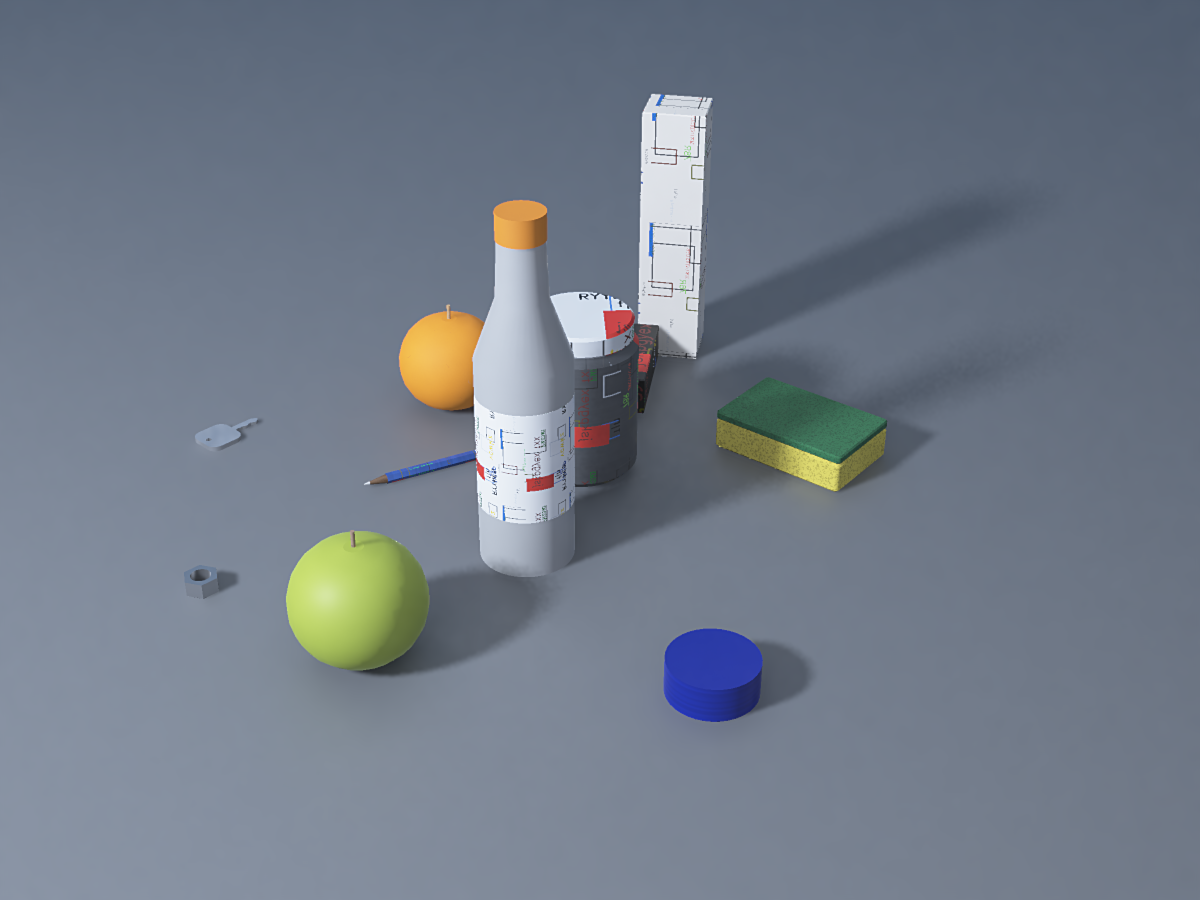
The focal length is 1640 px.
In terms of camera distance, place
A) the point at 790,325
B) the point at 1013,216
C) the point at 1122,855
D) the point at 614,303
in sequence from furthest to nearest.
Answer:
1. the point at 1013,216
2. the point at 790,325
3. the point at 614,303
4. the point at 1122,855

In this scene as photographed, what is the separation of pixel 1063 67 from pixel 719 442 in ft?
3.106

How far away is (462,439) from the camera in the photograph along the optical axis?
115.7 cm

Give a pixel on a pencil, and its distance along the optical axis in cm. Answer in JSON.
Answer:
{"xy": [425, 468], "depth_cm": 111.4}

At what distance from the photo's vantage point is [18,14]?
2016mm

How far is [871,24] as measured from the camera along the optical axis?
2.001 meters

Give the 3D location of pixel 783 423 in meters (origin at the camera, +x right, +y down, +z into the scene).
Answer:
(0.125, -0.018, 1.122)

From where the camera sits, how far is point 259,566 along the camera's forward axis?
1.024 m

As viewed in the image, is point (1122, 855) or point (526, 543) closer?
point (1122, 855)

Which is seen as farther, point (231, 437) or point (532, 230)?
point (231, 437)

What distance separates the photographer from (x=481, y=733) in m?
0.892

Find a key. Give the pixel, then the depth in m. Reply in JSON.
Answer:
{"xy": [222, 435], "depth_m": 1.153}

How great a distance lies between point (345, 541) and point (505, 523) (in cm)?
11.7

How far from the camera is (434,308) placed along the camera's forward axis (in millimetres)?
1333

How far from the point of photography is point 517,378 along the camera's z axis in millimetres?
944

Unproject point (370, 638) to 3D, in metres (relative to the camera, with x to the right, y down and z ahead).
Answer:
(-0.126, 0.103, 0.899)

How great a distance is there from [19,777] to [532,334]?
0.365 meters

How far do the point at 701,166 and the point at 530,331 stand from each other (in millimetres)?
297

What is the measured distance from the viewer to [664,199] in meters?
1.197
